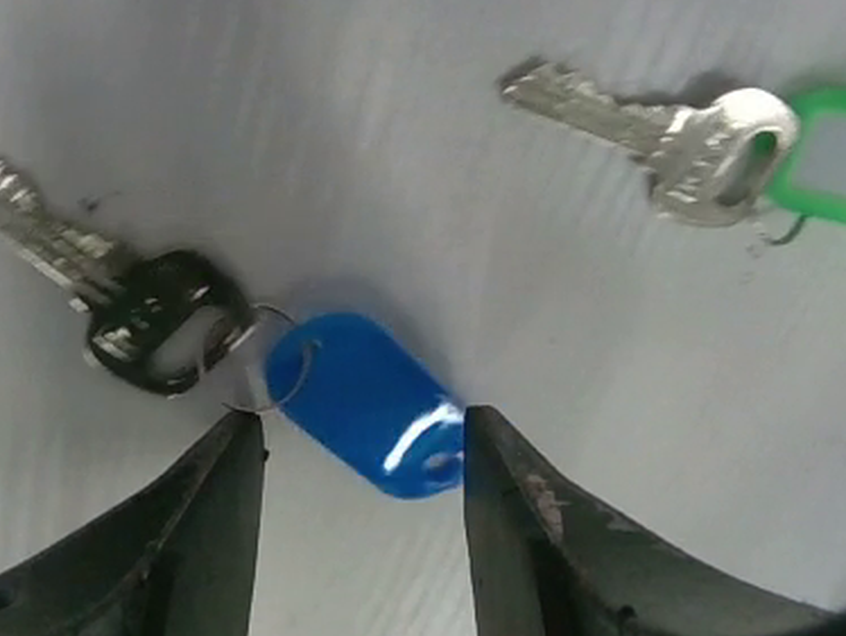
1. Would it be false to say the silver key @ (139, 299) is to the left of the blue tag @ (360, 392) from the camera's view?
no
2. Suppose wrapping paper unrolled sideways across the frame reached the blue tag @ (360, 392) first and the silver key @ (139, 299) second. Which edge, right or left, did it start at?
right
